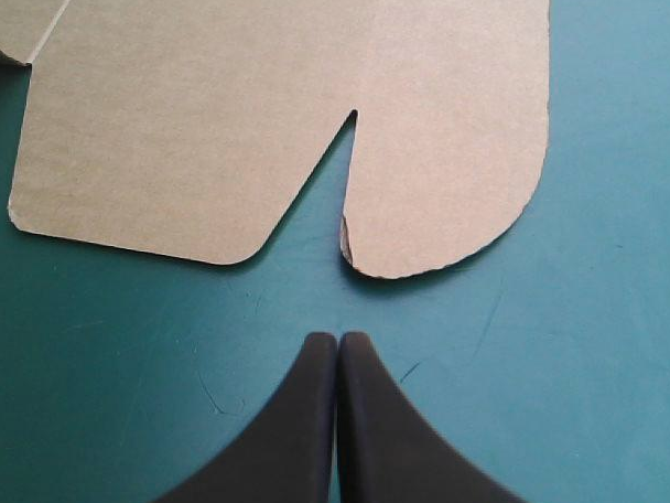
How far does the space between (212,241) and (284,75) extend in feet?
0.329

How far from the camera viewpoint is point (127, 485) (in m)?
0.208

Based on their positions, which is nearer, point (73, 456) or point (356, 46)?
point (73, 456)

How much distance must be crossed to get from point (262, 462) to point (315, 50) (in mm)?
256

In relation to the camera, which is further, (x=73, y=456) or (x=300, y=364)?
(x=73, y=456)

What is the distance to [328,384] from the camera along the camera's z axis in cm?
9.6

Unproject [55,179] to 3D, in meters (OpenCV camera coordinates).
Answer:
(-0.132, -0.034, 0.256)

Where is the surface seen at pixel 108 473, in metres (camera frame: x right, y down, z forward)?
(-0.085, 0.083, 0.208)

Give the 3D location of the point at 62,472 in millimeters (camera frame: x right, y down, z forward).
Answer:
(-102, 82, 208)

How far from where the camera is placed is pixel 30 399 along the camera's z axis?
0.218 meters

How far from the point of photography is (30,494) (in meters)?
0.204

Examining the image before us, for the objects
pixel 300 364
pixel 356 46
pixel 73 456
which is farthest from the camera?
pixel 356 46

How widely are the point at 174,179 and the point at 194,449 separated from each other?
4.75 inches

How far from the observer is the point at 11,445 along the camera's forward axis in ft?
0.693

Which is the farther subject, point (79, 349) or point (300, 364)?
point (79, 349)

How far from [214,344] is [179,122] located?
0.115 metres

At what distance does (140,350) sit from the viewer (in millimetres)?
226

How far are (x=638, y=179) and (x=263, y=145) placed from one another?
0.586ft

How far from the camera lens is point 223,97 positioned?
279 millimetres

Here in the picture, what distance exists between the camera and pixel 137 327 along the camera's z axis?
0.230 m

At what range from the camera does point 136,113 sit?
27.2 centimetres

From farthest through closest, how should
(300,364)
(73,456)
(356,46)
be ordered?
(356,46) > (73,456) > (300,364)

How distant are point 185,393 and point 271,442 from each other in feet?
0.505
